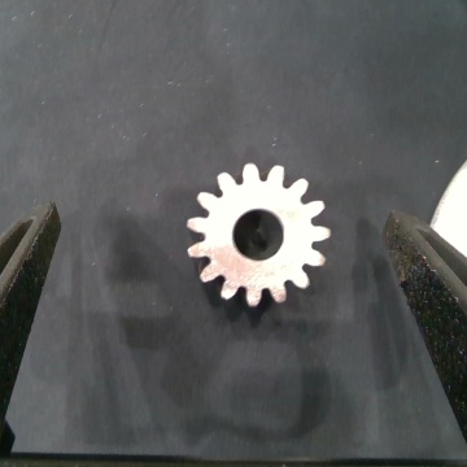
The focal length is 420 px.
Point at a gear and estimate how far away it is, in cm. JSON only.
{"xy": [252, 273], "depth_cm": 12.7}
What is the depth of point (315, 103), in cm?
14.9
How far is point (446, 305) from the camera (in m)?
0.092
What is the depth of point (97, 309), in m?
0.152
